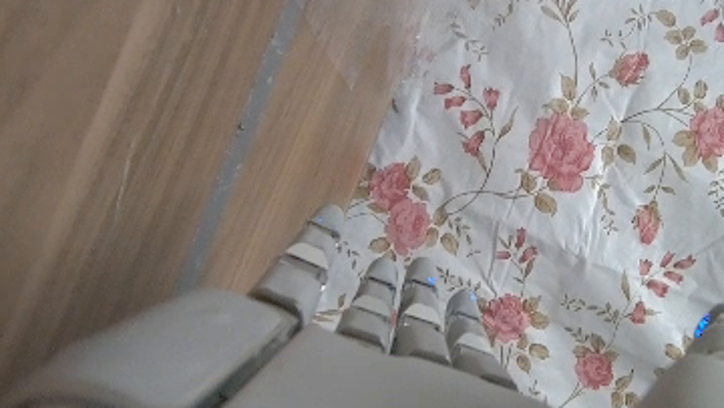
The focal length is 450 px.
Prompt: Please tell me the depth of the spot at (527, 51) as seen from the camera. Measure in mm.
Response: 507 mm.

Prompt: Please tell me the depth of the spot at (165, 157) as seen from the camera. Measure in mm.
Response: 212 mm.

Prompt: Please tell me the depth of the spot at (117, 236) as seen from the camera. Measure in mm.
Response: 203 mm.

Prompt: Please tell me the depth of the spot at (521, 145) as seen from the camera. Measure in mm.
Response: 504 mm.

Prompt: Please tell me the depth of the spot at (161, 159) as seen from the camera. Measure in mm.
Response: 211 mm.

